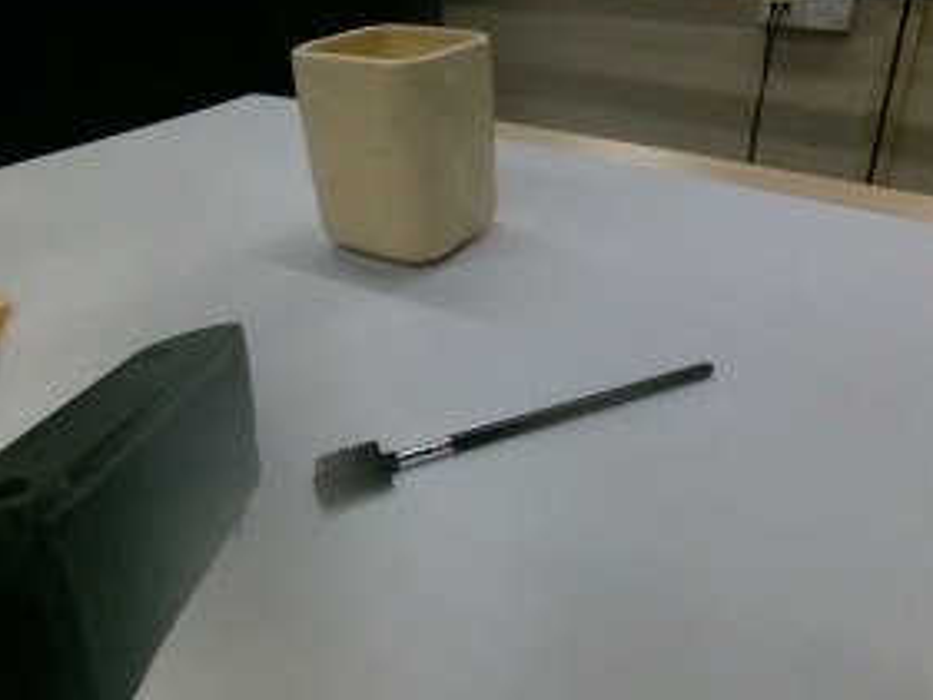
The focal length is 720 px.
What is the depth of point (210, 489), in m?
0.08
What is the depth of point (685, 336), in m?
0.33
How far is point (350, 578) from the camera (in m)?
0.22
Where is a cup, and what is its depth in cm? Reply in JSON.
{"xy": [393, 81], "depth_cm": 33.4}
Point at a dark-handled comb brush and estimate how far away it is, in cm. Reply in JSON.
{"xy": [360, 466], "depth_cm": 25.2}
